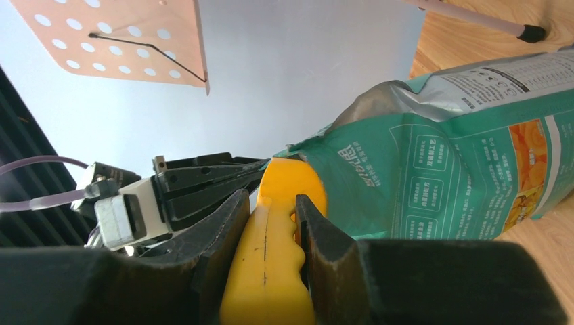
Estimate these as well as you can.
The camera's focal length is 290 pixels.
Input: Which is closest to the camera between the surface at (426, 37) and the surface at (369, 235)?
Output: surface at (369, 235)
Input: How far do you reckon the surface at (468, 242) is from the surface at (200, 120) in inches? Roughly is fine. Number only.
Output: 31
Input: Please report the distance between the lens and the surface at (200, 120). Report lengths in inches. Roughly is fine. Number only.
Output: 31
Input: Measure how much further back the surface at (545, 143) is relative to the surface at (246, 248). Report lengths in inches. Roughly is fine. Number only.
Output: 6
